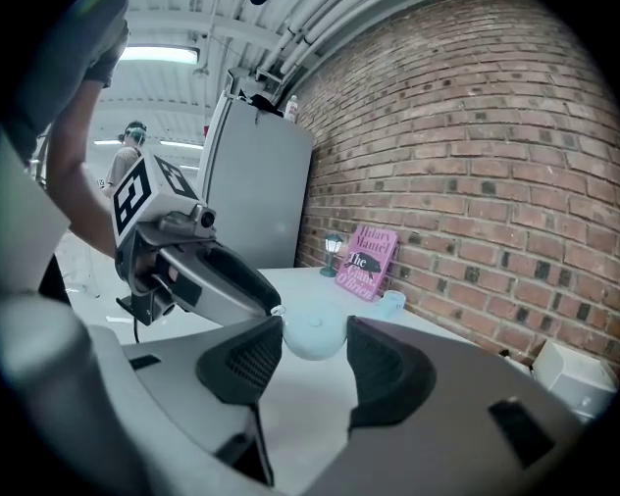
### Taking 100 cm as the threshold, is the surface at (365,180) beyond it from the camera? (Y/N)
N

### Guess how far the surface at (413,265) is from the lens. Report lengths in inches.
15.9 in

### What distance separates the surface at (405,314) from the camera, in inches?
15.0 in

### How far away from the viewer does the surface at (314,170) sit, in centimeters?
85.8 cm

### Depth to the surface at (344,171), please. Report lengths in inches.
25.6 in

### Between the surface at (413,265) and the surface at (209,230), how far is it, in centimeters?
51.1 cm

